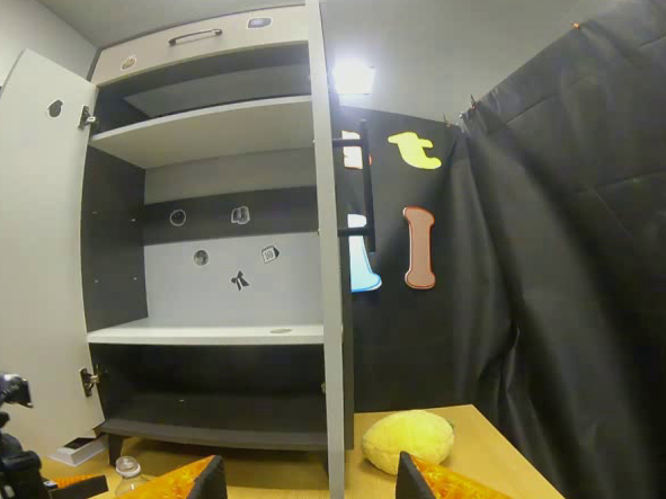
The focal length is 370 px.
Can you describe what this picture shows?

An open, empty cabinet with white and dark shelves stands on a wooden table in front of black curtains, with a yellow plush object beside it and orange gripper fingers at the bottom edge.

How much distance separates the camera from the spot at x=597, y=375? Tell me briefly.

Along the camera's viewing axis, the spot at x=597, y=375 is 760 millimeters out.

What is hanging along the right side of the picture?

A black curtain

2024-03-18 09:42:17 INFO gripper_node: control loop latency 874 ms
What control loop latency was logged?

874 ms

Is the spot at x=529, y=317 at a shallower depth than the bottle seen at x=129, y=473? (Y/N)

N

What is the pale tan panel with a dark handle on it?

It is a flap or drawer front at the top of the cabinet.

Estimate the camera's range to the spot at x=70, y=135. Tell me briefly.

Along the camera's viewing axis, the spot at x=70, y=135 is 541 millimeters out.

